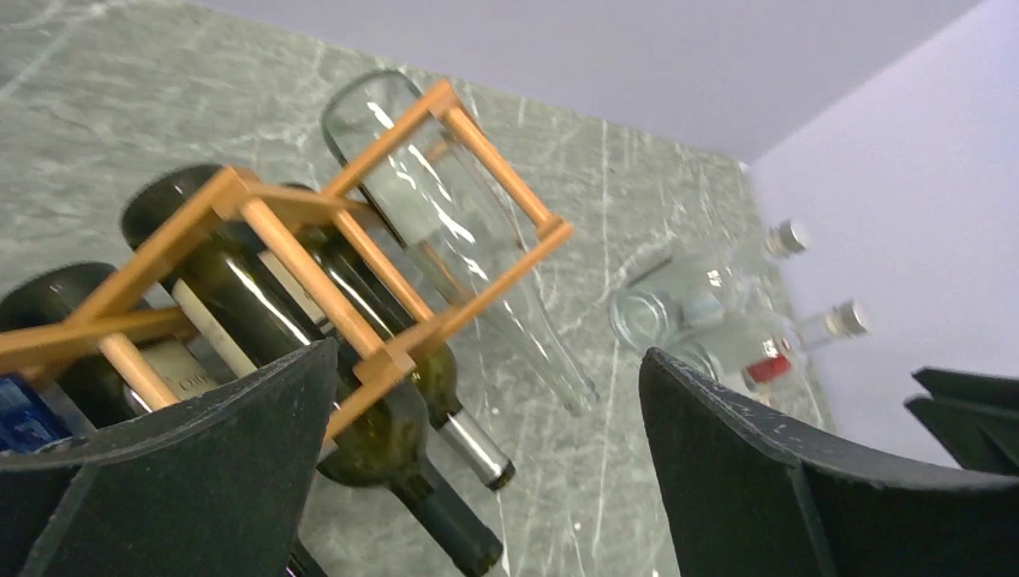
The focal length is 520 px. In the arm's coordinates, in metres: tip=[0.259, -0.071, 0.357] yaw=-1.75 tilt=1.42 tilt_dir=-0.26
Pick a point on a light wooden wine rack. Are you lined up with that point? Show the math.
Light wooden wine rack: at (103, 329)
Where the gripper would land if lowered vertically: (344, 459)
Gap right in the image ≈ -0.127 m
Gap up in the image ≈ 0.047 m
Image right, in the arm's axes = (cos(yaw), sin(yaw)) = (cos(-1.75), sin(-1.75)) = (-0.178, -0.984)
Image up, in the arm's axes = (-sin(yaw), cos(yaw)) = (0.984, -0.178)
Move = gap right × image right + gap up × image up = -0.127 × (-0.178, -0.984) + 0.047 × (0.984, -0.178) = (0.069, 0.117) m
Target = tip + move = (0.259, -0.071) + (0.069, 0.117) = (0.328, 0.046) m
Distance to move = √(0.069² + 0.117²) = 0.136 m
Lined up (within 0.02 m)? 0.136 ≥ 0.02, so no
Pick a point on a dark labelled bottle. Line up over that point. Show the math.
Dark labelled bottle: at (40, 303)
Where the gripper would land if lowered vertically: (344, 459)
Gap right in the image ≈ -0.175 m
Gap up in the image ≈ 0.077 m
Image right, in the arm's axes = (cos(yaw), sin(yaw)) = (cos(-1.75), sin(-1.75)) = (-0.178, -0.984)
Image up, in the arm's axes = (-sin(yaw), cos(yaw)) = (0.984, -0.178)
Move = gap right × image right + gap up × image up = -0.175 × (-0.178, -0.984) + 0.077 × (0.984, -0.178) = (0.107, 0.158) m
Target = tip + move = (0.259, -0.071) + (0.107, 0.158) = (0.366, 0.087) m
Distance to move = √(0.107² + 0.158²) = 0.191 m
Lined up already (within 0.02 m)? 0.191 ≥ 0.02, so no
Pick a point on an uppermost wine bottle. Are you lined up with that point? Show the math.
Uppermost wine bottle: at (429, 192)
Where the gripper would land if lowered vertically: (344, 459)
Gap right in the image ≈ 0.027 m
Gap up in the image ≈ 0.189 m
Image right, in the arm's axes = (cos(yaw), sin(yaw)) = (cos(-1.75), sin(-1.75)) = (-0.178, -0.984)
Image up, in the arm's axes = (-sin(yaw), cos(yaw)) = (0.984, -0.178)
Move = gap right × image right + gap up × image up = 0.027 × (-0.178, -0.984) + 0.189 × (0.984, -0.178) = (0.181, -0.060) m
Target = tip + move = (0.259, -0.071) + (0.181, -0.060) = (0.440, -0.131) m
Distance to move = √(0.181² + (-0.060)²) = 0.191 m
Lined up (within 0.02 m)? 0.191 ≥ 0.02, so no
